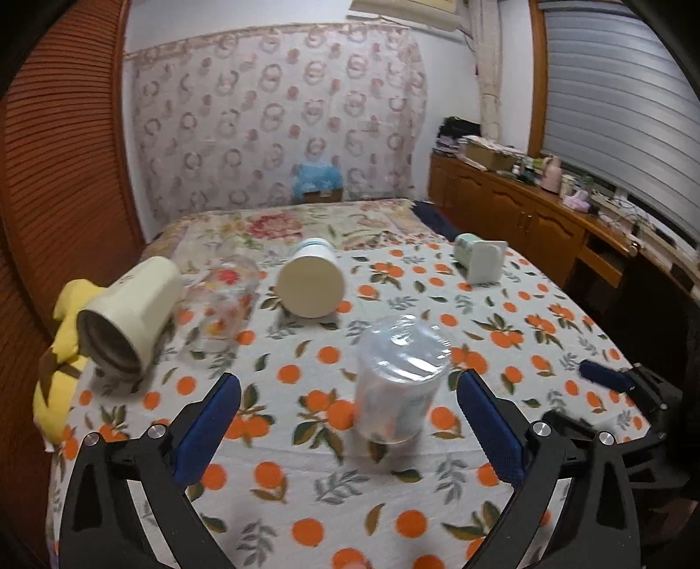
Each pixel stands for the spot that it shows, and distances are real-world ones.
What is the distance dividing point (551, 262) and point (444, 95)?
1.675m

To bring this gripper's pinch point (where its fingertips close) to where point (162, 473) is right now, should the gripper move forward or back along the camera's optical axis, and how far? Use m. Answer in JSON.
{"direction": "back", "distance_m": 0.086}

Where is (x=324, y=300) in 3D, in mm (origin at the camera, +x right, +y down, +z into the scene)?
(-26, 3, 276)

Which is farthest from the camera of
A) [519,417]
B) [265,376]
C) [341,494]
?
[265,376]

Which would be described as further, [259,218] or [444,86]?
[444,86]

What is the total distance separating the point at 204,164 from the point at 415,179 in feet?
5.770

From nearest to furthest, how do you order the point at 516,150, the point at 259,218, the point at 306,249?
the point at 306,249 < the point at 259,218 < the point at 516,150

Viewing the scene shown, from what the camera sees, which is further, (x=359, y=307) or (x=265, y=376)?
(x=359, y=307)

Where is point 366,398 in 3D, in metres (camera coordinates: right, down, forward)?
(0.010, 0.062, 0.155)

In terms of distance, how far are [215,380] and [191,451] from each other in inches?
6.81

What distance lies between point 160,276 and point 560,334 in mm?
486

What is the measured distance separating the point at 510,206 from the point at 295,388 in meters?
1.635

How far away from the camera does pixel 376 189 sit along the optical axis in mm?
2099

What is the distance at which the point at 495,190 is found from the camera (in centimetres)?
144.0

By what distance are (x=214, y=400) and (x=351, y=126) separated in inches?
85.64

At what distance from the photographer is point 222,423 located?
8.8 cm

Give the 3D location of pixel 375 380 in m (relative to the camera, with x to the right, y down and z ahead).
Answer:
(0.014, 0.045, 0.140)

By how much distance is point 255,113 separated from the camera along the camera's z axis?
5.084 ft

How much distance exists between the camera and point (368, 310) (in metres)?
0.300

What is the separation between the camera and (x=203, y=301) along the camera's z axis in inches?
8.37

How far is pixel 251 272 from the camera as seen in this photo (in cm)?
28.4

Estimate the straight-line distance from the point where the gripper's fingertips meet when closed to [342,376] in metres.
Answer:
0.104

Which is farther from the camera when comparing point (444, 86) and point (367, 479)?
point (444, 86)

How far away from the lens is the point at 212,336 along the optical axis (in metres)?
0.259

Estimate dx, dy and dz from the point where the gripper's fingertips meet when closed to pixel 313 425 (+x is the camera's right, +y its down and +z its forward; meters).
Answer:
(-0.027, 0.064, 0.059)

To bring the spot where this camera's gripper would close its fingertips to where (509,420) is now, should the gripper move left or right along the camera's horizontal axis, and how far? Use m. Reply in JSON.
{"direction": "right", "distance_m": 0.053}

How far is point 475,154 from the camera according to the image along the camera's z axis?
1556 mm
